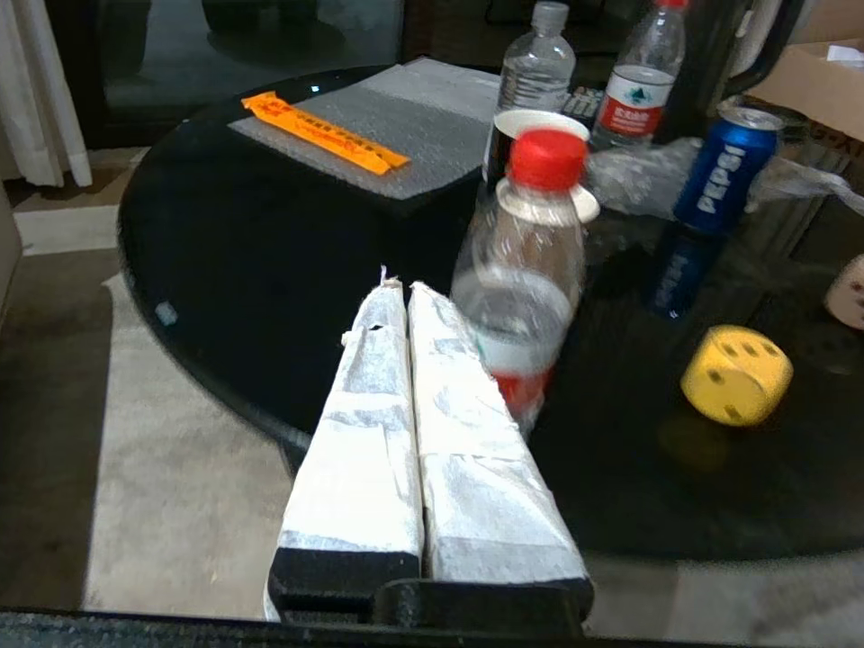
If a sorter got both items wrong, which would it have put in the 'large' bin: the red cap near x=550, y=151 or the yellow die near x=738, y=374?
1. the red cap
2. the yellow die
1. the red cap
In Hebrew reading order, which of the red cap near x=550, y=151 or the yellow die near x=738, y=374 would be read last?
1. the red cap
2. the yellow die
1. the red cap
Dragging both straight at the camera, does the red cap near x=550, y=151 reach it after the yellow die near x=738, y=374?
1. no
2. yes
1. no
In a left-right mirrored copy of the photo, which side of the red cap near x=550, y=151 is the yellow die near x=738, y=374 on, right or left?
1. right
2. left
2. left
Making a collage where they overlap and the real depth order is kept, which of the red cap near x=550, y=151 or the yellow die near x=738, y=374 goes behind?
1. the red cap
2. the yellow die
2. the yellow die
